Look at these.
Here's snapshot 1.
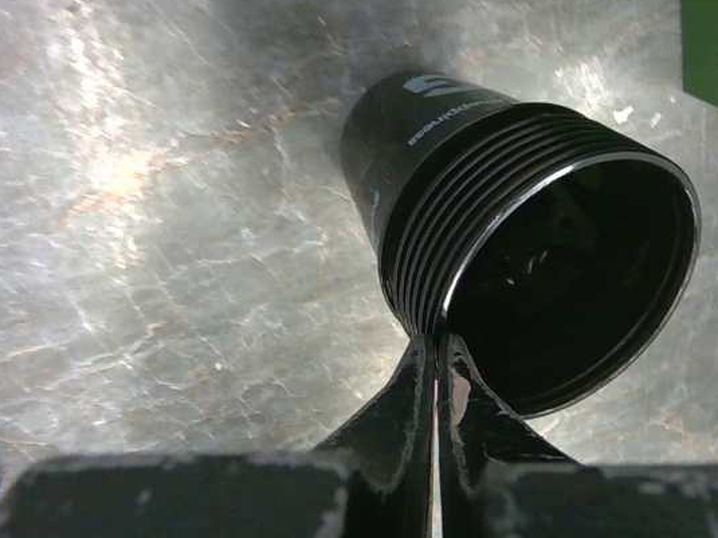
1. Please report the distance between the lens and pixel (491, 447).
around 3.0 inches
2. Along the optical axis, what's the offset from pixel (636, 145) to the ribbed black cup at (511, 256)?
around 2.5 inches
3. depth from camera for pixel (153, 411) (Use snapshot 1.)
around 12.1 inches
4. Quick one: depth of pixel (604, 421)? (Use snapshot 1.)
around 16.3 inches
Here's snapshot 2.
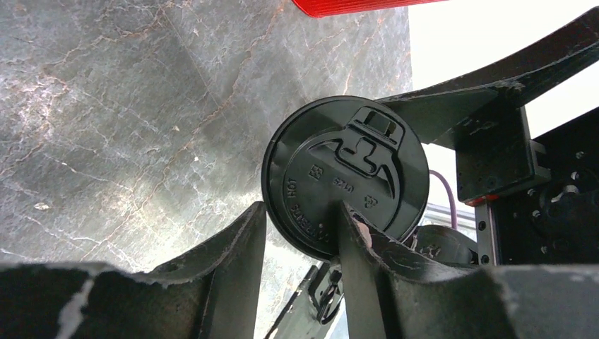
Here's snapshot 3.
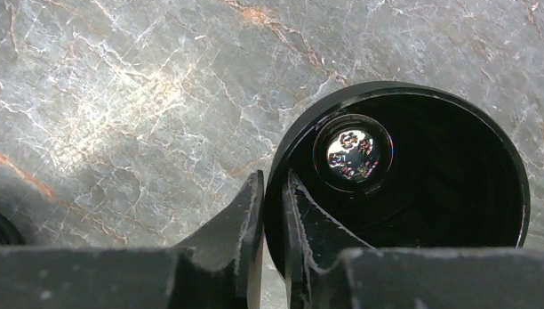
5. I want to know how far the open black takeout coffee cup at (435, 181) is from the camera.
around 6.5 inches
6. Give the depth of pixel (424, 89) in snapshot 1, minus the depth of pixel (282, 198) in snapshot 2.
2.4 inches
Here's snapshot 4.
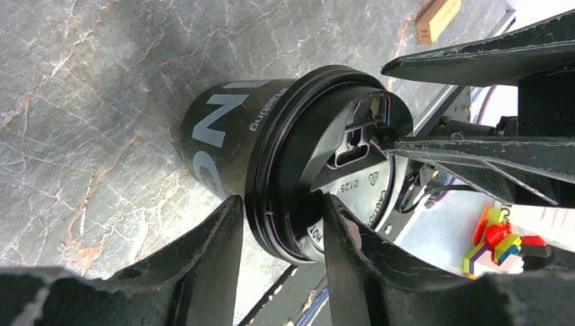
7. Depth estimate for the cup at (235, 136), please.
around 6.0 inches
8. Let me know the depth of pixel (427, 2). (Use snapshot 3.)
around 9.7 inches
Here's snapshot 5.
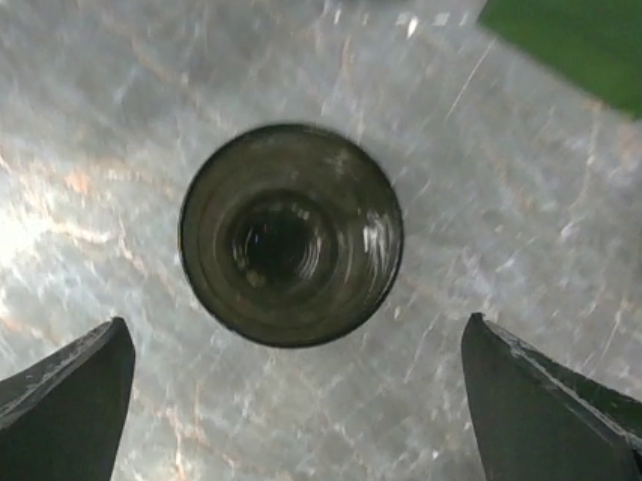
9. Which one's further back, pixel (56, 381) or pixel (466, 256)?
pixel (466, 256)
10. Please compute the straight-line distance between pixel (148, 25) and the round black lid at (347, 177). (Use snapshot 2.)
around 5.1 inches
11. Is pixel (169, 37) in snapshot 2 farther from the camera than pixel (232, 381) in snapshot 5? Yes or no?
no
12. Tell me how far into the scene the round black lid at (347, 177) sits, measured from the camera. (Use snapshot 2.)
around 6.1 inches
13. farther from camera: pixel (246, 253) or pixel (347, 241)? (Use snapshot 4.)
pixel (246, 253)
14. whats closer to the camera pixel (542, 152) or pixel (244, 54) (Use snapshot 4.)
pixel (542, 152)
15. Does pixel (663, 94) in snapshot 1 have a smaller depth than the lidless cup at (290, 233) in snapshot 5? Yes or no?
yes
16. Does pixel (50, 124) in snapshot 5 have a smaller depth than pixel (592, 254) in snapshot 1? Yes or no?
no
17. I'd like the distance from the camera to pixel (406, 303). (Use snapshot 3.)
around 1.2 inches
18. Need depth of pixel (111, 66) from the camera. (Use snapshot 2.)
around 5.7 inches
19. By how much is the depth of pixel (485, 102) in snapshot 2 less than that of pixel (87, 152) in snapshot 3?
2.9 inches
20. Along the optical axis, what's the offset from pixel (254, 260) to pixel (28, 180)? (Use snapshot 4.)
around -4.7 inches
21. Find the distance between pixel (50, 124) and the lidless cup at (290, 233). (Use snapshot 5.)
around 5.4 inches
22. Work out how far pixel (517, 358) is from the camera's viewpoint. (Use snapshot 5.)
around 4.6 inches
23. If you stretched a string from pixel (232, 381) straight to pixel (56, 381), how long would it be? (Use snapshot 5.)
around 9.5 inches
